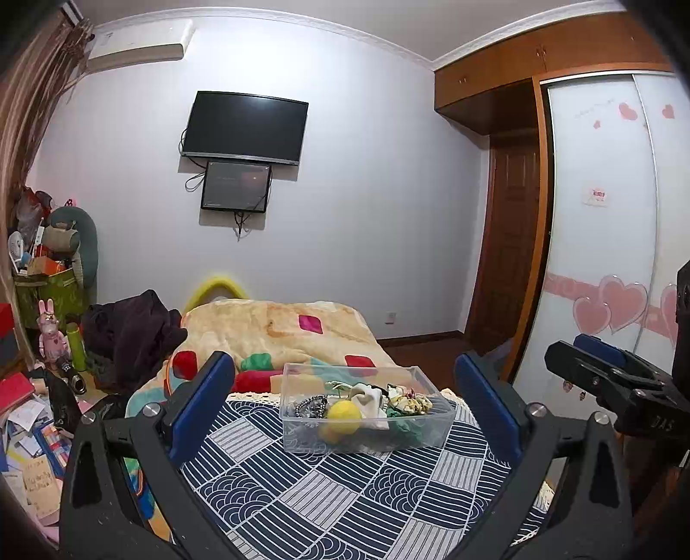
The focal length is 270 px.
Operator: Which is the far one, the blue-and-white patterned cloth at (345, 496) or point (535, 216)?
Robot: point (535, 216)
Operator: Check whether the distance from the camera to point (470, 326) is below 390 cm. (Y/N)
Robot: Y
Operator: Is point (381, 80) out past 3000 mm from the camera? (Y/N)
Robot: N
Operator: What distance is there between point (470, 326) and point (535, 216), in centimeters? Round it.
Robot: 119
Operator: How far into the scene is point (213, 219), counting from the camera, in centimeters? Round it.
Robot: 143
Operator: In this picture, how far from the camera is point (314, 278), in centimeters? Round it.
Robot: 178
